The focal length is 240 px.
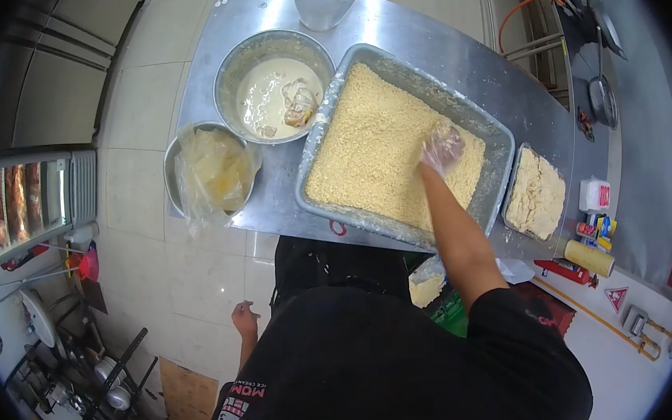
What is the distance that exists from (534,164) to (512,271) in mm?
735

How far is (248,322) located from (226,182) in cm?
39.3

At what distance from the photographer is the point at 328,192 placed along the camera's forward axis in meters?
0.48

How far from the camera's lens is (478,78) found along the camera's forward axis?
571mm

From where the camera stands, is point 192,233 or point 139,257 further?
point 139,257

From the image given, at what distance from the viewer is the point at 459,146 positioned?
507 mm

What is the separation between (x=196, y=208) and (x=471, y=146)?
65.8 cm

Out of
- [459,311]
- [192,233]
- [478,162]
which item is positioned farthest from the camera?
[478,162]

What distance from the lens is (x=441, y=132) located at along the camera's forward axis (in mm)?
510

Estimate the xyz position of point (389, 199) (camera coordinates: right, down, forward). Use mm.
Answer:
(126, -24, 568)

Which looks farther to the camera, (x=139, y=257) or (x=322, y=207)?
(x=139, y=257)

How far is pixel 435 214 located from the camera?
1.436 feet

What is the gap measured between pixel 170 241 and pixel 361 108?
1.56 meters

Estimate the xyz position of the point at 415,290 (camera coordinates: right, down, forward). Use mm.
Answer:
(407, 412, 1148)

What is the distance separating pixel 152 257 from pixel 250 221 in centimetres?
146.4

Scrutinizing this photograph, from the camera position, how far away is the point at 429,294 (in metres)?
1.17

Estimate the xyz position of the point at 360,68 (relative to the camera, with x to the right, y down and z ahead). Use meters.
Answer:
(0.051, -0.291, 0.437)

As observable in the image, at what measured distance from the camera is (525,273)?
1.05 m

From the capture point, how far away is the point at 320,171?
0.46 metres

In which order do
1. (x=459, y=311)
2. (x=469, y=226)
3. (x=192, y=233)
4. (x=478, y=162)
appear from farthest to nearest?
1. (x=478, y=162)
2. (x=192, y=233)
3. (x=469, y=226)
4. (x=459, y=311)

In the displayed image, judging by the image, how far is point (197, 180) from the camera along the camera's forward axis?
381 mm

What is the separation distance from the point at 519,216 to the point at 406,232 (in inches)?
18.64

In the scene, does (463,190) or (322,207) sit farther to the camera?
(463,190)
